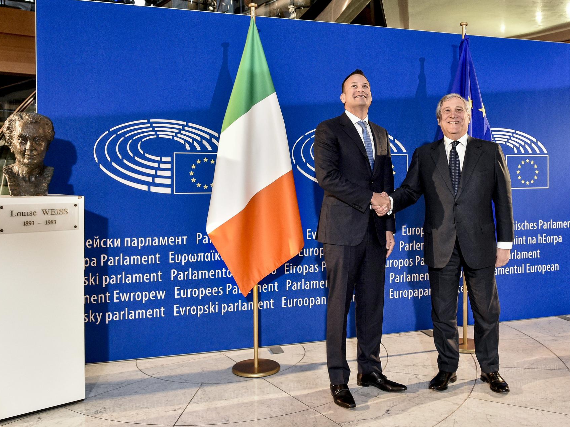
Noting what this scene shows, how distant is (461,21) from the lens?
6.32 metres

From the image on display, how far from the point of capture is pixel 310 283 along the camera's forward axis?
3574 mm

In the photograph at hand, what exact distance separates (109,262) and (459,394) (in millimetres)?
2245

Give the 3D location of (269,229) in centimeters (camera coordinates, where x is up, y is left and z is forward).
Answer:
(-10, 10, 305)

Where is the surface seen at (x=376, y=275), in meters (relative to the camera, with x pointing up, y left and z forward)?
(-0.34, -0.50, 2.67)

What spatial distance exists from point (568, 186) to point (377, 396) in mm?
2785

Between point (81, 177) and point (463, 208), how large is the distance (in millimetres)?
2328

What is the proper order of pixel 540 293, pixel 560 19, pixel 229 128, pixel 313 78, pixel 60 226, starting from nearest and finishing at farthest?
1. pixel 60 226
2. pixel 229 128
3. pixel 313 78
4. pixel 540 293
5. pixel 560 19

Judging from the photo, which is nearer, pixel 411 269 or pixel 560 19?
pixel 411 269

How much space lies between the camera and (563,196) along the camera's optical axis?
419cm

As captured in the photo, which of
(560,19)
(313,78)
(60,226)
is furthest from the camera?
(560,19)

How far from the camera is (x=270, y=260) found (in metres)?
3.06

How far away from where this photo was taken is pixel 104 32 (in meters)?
3.11

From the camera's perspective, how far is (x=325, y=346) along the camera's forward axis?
11.4 feet

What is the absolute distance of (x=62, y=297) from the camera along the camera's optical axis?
2.51 meters

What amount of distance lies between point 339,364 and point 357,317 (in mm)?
298

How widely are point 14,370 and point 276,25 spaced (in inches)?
105

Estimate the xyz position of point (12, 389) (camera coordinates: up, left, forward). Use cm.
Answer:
(-87, 134, 238)

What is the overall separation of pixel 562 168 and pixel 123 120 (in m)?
3.58

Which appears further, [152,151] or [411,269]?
[411,269]

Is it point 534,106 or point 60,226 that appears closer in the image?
point 60,226

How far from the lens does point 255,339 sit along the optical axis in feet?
9.79

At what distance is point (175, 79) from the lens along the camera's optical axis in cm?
325
